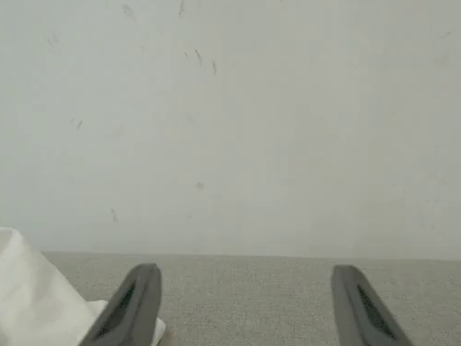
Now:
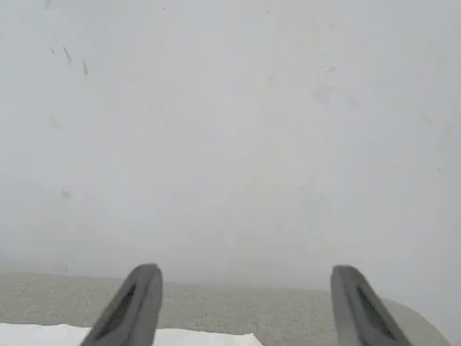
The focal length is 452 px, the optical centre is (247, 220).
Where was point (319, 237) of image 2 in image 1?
[445, 209]
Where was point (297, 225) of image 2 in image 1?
[420, 198]
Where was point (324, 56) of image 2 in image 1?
[435, 21]
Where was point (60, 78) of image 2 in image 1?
[191, 77]
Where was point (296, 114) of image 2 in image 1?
[411, 83]
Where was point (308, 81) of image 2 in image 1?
[420, 49]
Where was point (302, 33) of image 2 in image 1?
[411, 2]
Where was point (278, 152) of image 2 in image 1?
[396, 124]
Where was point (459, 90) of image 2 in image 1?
out of view
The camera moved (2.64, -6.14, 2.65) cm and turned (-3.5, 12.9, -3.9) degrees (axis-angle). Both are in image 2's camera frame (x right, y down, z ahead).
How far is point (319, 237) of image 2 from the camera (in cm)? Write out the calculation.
In image 1: (445, 209)
Lens distortion: small
Without the rotation = (445, 209) rotated by (3.5, -12.9, 3.9) degrees = (334, 192)
Parallax in y = 192 − 237 = -45 px
Pixels from centre = 192 − 220 = -28 px
Depth = (focal length × move down − pixels from centre × move ahead) ÷ parallax = (452 × (-6.14) − (-28) × 2.65) ÷ (-45) = (-2775.28 − (-74.2)) ÷ (-45) = -2701.08 ÷ (-45) = 60.0 cm
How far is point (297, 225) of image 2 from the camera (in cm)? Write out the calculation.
In image 1: (420, 198)
Lens distortion: small
Without the rotation = (420, 198) rotated by (3.5, -12.9, 3.9) degrees = (313, 180)
Parallax in y = 180 − 225 = -45 px
Pixels from centre = 180 − 220 = -40 px
Depth = (focal length × move down − pixels from centre × move ahead) ÷ parallax = (452 × (-6.14) − (-40) × 2.65) ÷ (-45) = (-2775.28 − (-106)) ÷ (-45) = -2669.28 ÷ (-45) = 59.3 cm
